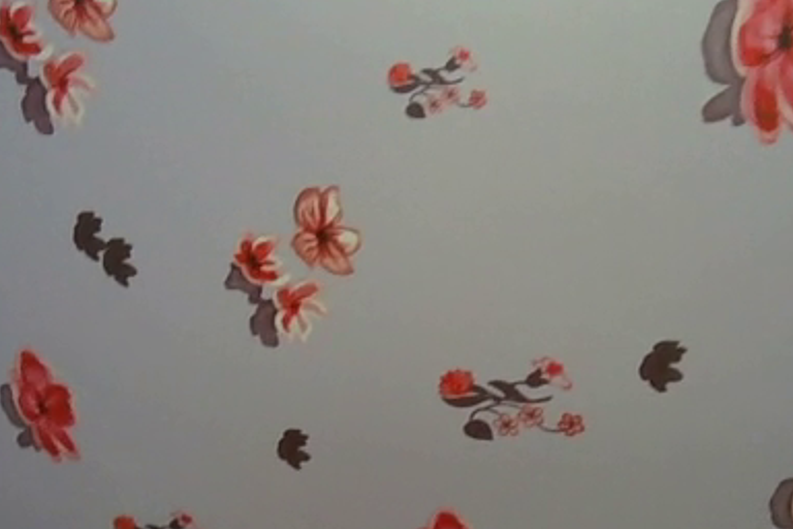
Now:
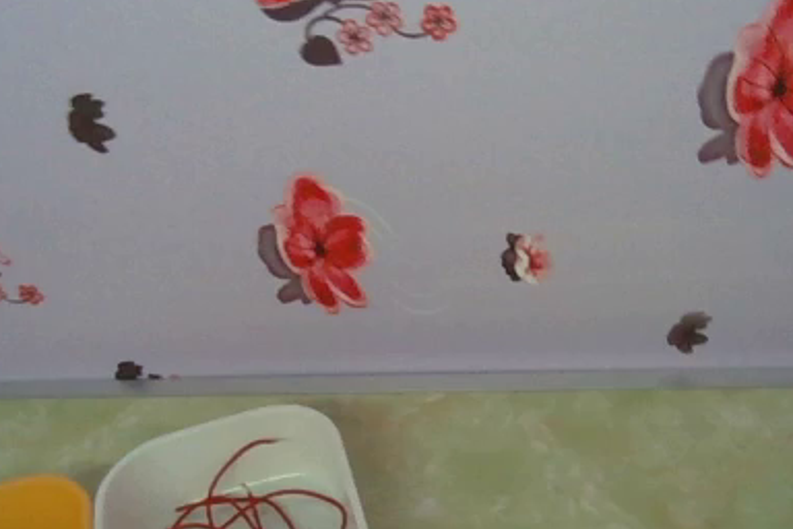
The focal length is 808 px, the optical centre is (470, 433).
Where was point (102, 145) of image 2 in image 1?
[298, 464]
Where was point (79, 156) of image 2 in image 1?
[279, 469]
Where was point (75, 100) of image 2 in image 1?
[287, 432]
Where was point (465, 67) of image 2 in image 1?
[587, 457]
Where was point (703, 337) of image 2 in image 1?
out of view
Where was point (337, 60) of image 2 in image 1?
[490, 438]
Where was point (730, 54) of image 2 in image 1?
out of view
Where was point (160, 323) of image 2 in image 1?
out of view
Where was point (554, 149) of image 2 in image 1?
[649, 524]
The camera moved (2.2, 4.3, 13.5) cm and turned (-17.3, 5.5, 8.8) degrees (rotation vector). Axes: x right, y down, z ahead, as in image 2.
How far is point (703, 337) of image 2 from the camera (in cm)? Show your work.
Same point in image 1: out of view, so can't triangulate
Depth by eye ≈ 64.2 cm
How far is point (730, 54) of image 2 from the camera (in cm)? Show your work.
Same point in image 1: out of view, so can't triangulate
Depth by eye ≈ 48.4 cm
